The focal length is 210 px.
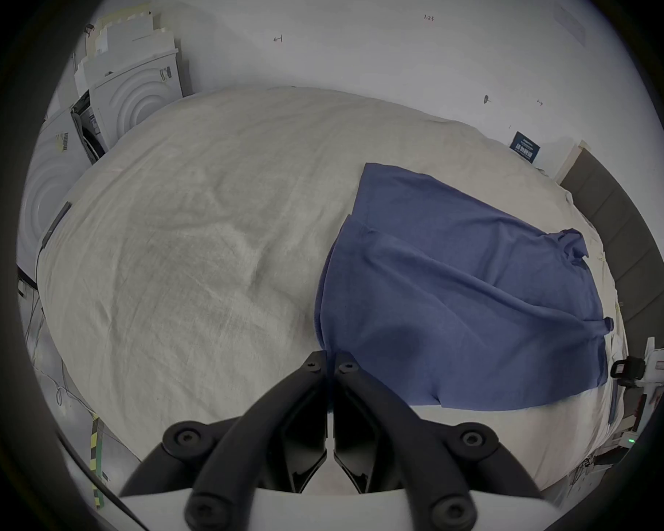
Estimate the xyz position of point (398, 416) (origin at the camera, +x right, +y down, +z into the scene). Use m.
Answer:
(0.022, 0.050, 0.054)

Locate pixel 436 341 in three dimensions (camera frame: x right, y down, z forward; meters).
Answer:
(0.093, 0.068, 0.162)

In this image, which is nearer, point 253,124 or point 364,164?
point 364,164

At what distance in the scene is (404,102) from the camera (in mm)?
699

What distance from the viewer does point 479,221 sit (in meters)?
0.26

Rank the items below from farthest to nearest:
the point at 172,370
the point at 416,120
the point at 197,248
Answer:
1. the point at 416,120
2. the point at 197,248
3. the point at 172,370

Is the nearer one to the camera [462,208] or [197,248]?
[197,248]

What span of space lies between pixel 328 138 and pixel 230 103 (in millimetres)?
485

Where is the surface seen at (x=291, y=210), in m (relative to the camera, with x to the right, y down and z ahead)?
(-0.049, -0.067, 0.242)

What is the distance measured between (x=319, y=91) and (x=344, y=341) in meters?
0.92

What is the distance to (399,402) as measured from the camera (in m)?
0.06

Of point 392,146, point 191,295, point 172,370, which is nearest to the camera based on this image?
point 172,370

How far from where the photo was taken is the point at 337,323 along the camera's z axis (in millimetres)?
166

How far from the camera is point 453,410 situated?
143 millimetres

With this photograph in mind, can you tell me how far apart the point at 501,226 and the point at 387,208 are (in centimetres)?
20.8

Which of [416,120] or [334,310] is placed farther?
[416,120]

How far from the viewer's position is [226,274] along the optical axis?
0.624 ft

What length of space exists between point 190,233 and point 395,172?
30.8 cm

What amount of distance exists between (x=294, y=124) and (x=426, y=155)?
0.29m

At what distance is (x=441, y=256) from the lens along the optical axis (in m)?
0.22

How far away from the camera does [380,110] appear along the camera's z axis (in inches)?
21.04

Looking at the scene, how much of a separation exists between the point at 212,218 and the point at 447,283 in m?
0.29

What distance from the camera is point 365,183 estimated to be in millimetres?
279
